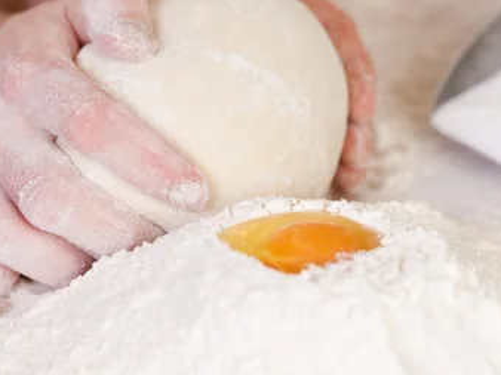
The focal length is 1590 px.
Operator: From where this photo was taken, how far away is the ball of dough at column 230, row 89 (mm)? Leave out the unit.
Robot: 665
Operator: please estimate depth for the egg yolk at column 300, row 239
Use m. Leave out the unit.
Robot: 0.605
